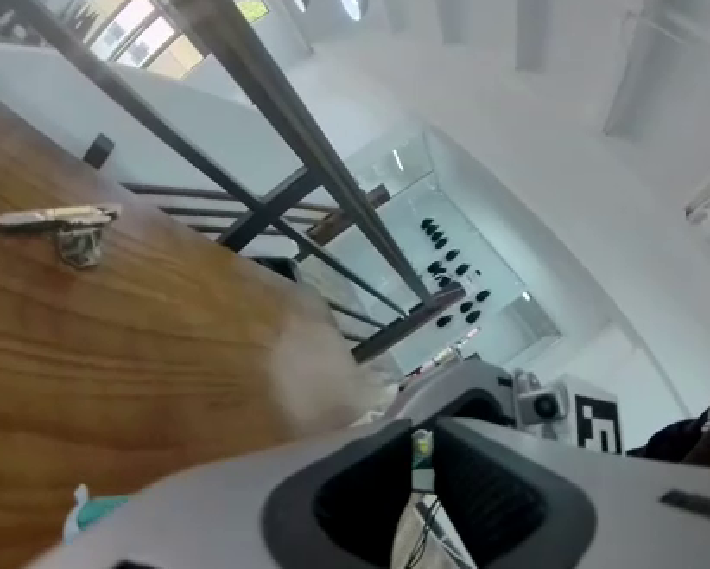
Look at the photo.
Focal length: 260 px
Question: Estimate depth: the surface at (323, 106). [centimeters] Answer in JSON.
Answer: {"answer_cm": 405}

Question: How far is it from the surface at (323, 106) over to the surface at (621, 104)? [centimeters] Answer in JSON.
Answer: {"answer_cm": 424}

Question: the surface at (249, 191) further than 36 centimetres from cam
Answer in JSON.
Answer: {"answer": true}

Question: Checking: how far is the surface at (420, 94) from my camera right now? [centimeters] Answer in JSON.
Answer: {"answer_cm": 294}

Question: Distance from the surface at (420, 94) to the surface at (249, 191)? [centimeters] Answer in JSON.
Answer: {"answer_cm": 342}

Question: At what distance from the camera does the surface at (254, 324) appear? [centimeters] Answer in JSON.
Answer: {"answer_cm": 47}

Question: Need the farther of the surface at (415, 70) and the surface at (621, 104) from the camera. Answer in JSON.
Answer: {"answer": "surface at (415, 70)"}

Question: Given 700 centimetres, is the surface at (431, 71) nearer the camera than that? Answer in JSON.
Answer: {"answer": true}

